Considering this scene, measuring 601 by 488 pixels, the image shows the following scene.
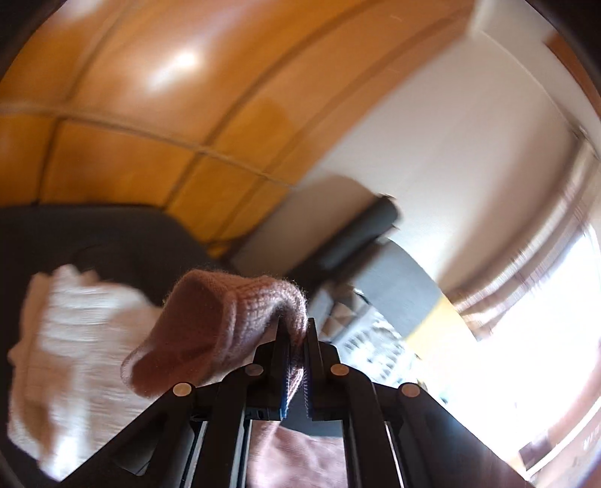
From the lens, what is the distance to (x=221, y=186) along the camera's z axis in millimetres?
711

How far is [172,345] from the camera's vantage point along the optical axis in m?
0.110

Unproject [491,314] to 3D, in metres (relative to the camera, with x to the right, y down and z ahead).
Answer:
(1.052, 0.282, 0.889)

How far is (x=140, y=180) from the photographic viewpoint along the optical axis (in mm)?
419

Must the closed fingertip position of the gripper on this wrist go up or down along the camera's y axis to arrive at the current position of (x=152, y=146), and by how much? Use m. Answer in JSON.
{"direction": "up", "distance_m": 0.278}

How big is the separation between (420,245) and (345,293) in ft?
1.755

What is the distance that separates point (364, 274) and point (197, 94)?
870 mm

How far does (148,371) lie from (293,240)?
117.7cm

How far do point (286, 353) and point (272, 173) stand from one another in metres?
0.930

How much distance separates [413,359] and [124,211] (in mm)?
1084

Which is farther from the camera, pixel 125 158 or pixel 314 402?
pixel 125 158

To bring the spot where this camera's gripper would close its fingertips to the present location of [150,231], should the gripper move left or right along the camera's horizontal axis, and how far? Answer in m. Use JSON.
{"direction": "left", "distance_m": 0.296}

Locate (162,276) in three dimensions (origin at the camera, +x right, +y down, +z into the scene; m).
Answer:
(-0.232, 0.025, 0.353)

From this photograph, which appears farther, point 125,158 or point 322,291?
point 322,291

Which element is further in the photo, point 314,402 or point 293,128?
point 293,128

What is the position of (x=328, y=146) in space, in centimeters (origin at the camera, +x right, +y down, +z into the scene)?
(16.9, -59.6, 107.7)

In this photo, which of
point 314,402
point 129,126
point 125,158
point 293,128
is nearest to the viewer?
point 314,402

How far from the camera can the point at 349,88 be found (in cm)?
69.9

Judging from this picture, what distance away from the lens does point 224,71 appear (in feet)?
1.106

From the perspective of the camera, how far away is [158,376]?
106 millimetres

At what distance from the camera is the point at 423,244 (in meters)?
1.087

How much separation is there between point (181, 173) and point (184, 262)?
10.27 inches

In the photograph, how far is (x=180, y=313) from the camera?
10.8cm

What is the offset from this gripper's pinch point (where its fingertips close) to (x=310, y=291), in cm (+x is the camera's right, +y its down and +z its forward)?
(5.9, 8.6, 81.0)

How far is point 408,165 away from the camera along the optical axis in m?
1.036

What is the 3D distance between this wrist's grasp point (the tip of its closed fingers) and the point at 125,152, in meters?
0.463

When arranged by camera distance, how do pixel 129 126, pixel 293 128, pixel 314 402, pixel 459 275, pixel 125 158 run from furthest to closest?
pixel 459 275, pixel 293 128, pixel 125 158, pixel 129 126, pixel 314 402
